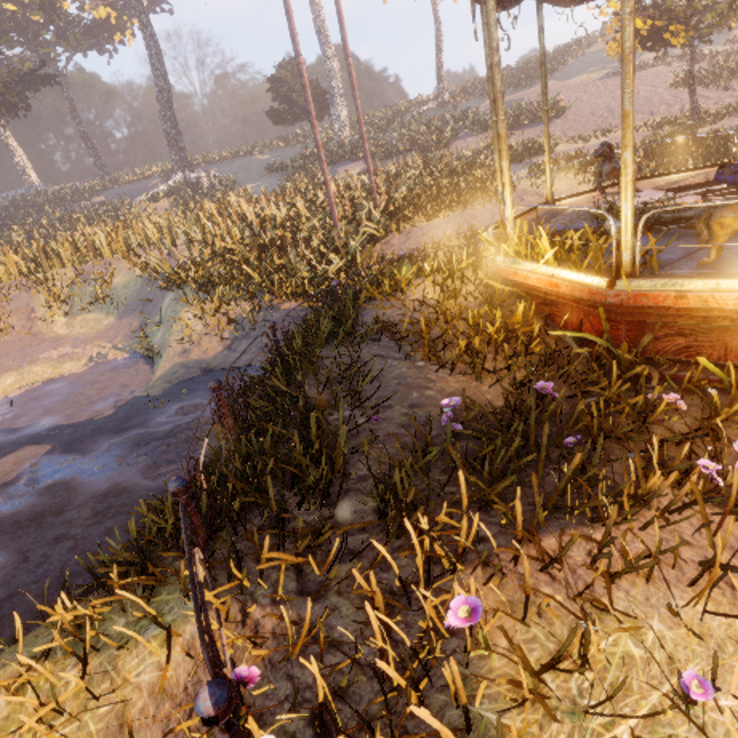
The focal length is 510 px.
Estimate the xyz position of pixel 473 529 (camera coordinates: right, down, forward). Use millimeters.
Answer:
(654, 1005, 3190)

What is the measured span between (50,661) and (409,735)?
3.05m

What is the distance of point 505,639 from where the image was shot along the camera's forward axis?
270 cm

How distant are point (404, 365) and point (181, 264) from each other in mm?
9761

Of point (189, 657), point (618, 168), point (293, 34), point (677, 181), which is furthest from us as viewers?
point (293, 34)

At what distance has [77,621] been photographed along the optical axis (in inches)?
157

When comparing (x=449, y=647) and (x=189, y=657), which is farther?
(x=189, y=657)

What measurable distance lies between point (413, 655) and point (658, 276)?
4.12 metres

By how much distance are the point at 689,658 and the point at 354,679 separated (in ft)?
5.86

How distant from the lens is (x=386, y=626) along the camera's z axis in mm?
2953

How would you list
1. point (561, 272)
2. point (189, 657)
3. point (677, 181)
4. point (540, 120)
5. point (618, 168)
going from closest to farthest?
point (189, 657) → point (561, 272) → point (618, 168) → point (677, 181) → point (540, 120)

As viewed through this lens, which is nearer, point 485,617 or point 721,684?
point 721,684

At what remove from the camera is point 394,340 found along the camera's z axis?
6.90 meters

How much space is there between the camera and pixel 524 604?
2.69 meters

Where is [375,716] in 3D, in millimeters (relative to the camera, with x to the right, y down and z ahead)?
(37, 1916, 2806)

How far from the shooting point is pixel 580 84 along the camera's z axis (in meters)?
34.0

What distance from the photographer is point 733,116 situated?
1878 cm

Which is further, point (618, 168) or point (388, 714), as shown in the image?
point (618, 168)

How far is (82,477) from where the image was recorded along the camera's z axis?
745 cm

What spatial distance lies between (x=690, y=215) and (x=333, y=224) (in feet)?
27.5

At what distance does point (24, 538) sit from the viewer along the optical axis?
6318mm

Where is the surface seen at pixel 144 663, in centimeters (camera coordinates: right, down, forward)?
(-158, 209, 364)

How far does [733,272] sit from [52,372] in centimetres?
1349
